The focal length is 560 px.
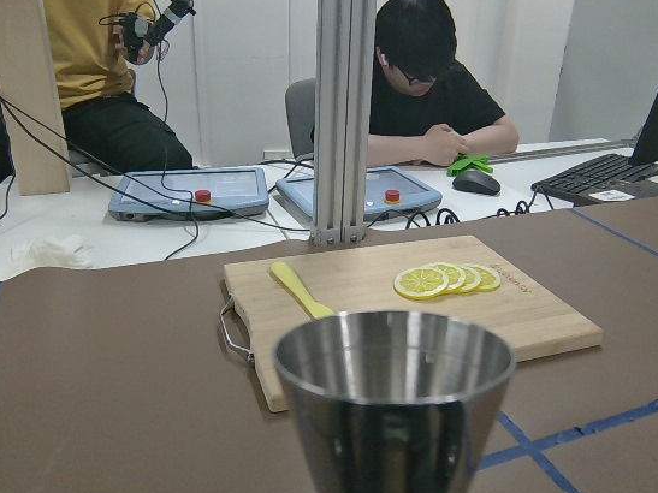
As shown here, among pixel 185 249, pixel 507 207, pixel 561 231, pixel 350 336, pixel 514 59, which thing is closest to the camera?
pixel 350 336

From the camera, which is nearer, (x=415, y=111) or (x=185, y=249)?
(x=185, y=249)

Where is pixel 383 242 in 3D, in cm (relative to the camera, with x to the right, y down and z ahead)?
(7.1, -0.6, 72.8)

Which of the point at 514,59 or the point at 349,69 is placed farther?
the point at 514,59

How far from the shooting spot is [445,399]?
92 mm

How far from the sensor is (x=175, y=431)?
0.425 meters

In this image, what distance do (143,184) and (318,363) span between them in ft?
3.575

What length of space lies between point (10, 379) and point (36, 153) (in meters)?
0.784

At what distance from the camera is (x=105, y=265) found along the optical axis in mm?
888

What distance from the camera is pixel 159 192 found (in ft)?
3.616

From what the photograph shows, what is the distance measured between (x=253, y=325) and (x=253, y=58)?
85.21 inches

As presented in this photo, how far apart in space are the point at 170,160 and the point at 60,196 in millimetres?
309

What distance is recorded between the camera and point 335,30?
2.009ft

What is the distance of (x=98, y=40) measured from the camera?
58.53 inches

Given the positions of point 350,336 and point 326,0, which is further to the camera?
point 326,0

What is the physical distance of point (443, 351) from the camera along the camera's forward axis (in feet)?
0.432

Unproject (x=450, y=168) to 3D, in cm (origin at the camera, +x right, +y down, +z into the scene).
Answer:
(30.0, -19.1, 137.1)

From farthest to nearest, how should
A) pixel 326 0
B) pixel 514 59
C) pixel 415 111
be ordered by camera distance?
1. pixel 514 59
2. pixel 415 111
3. pixel 326 0

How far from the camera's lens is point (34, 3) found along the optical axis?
1.030 m

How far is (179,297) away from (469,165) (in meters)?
0.986

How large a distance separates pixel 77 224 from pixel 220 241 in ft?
0.900

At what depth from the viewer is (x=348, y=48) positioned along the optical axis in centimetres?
62.5

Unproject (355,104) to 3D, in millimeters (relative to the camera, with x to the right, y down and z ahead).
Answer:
(31, -168, 655)
